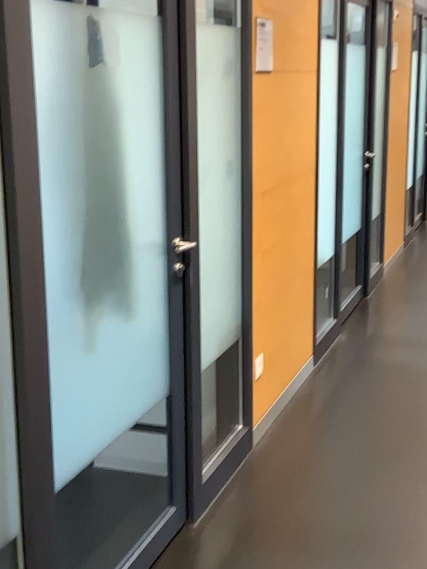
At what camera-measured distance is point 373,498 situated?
10.7ft

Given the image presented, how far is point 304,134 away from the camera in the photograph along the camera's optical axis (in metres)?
3.99

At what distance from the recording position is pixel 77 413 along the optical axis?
2359 millimetres

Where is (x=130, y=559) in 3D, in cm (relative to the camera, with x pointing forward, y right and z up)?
(283, -26, -88)

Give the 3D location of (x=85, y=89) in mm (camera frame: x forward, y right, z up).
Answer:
(2363, -350, 535)

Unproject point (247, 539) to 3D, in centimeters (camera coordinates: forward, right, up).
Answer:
(302, 12, -88)

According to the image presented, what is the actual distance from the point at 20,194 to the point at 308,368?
8.94 ft

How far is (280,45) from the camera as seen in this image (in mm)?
3700

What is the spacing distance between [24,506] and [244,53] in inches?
77.7

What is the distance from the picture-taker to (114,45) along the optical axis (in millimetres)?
2518

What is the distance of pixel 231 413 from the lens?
144 inches

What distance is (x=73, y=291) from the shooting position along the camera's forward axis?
90.6 inches

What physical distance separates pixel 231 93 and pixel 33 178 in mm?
1504

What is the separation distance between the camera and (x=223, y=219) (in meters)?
3.31

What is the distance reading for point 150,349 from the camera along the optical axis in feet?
9.21
